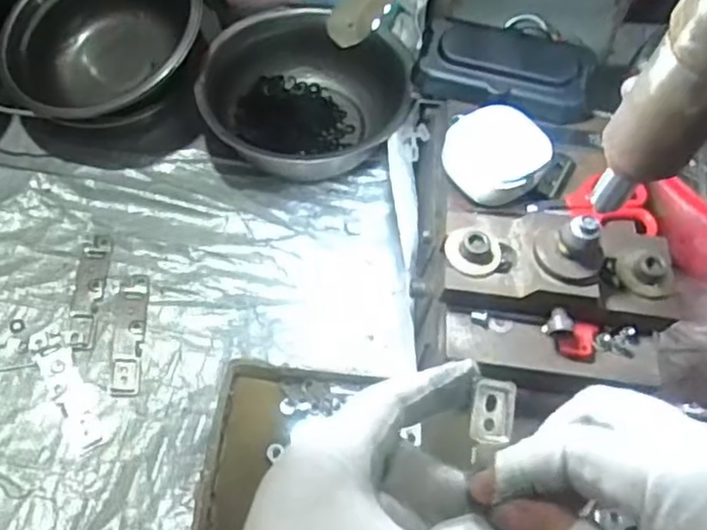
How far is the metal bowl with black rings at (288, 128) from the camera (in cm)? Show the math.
Endpoints: (194, 92), (412, 92)
Physical size ≈ 17.5 cm
Size in pixels = 412 − 194 = 218 px
Focal length ≈ 690 px
Distance from the camera = focal length × physical size / size in pixels = 690 × 17.5 / 218 = 55.4 cm
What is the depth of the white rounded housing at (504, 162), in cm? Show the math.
Endpoints: (441, 155), (553, 155)
Physical size ≈ 6.6 cm
Size in pixels = 553 − 441 = 112 px
Distance from the camera = focal length × physical size / size in pixels = 690 × 6.6 / 112 = 40.7 cm
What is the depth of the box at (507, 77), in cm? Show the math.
Endpoints: (422, 52), (587, 90)
Physical size ≈ 10.9 cm
Size in pixels = √((587 − 422)² + (90 − 52)²) = 169 px
Distance from the camera = focal length × physical size / size in pixels = 690 × 10.9 / 169 = 44.5 cm
